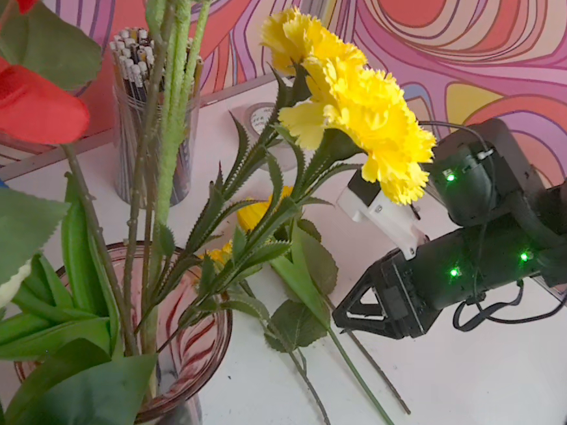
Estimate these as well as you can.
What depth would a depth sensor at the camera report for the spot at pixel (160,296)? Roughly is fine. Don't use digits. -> Twenty-eight centimetres
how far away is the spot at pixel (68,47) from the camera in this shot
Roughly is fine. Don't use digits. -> Eighteen centimetres
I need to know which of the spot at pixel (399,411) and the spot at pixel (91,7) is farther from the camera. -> The spot at pixel (91,7)
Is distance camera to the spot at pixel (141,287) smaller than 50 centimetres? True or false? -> True
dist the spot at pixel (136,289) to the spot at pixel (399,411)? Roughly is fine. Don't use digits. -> Thirty-two centimetres
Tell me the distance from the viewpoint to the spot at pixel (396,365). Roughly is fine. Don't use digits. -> Fifty centimetres
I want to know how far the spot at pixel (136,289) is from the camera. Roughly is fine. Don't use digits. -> Twenty-eight centimetres
